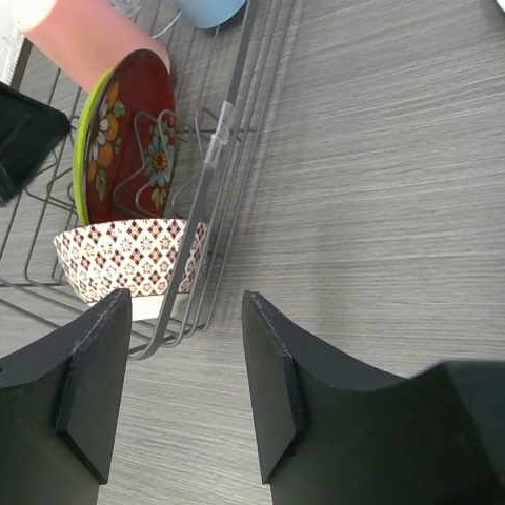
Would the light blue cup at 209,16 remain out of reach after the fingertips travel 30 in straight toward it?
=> no
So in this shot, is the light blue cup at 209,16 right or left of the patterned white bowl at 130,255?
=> right
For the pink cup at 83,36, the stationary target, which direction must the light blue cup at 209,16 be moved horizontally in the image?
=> left
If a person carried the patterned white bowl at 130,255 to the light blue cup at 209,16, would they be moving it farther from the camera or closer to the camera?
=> farther
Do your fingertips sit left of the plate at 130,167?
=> no
